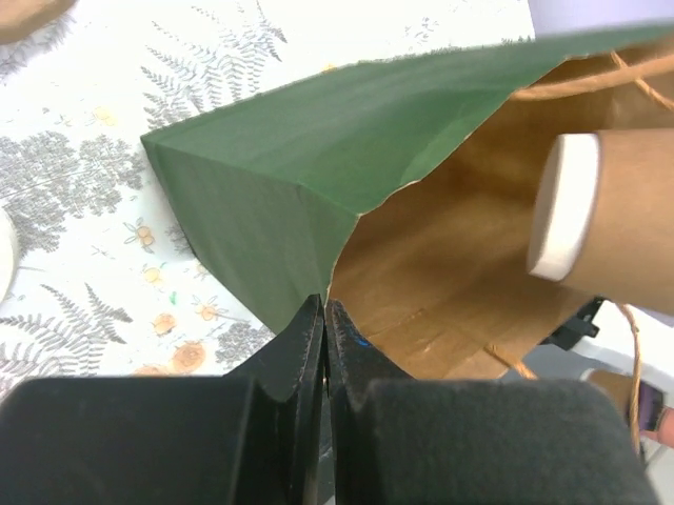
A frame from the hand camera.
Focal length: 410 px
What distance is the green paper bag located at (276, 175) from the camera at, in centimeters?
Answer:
That's 14.2 centimetres.
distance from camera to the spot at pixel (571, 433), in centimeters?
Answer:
About 3.1 centimetres.
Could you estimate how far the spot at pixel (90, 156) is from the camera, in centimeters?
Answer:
31.4 centimetres from the camera.
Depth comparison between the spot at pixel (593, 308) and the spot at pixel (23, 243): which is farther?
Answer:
The spot at pixel (593, 308) is further away.
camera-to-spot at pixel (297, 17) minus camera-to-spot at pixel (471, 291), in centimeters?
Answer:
It's 16.1 centimetres deeper.
